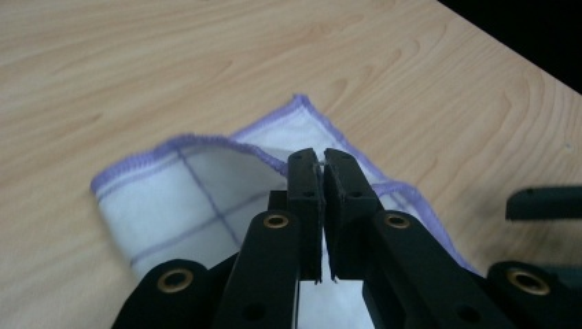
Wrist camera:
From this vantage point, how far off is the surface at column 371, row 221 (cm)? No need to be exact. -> Looks like 7 cm.
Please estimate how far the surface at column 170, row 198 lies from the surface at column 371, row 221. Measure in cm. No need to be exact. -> approx 12 cm
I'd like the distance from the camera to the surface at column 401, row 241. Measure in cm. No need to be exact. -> The depth is 7 cm.
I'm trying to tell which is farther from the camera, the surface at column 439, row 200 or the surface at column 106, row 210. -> I'd go with the surface at column 439, row 200.
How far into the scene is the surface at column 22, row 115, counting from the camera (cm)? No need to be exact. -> 17 cm or so.
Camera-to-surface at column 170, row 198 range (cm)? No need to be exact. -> Its depth is about 16 cm.
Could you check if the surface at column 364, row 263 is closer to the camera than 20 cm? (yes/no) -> yes
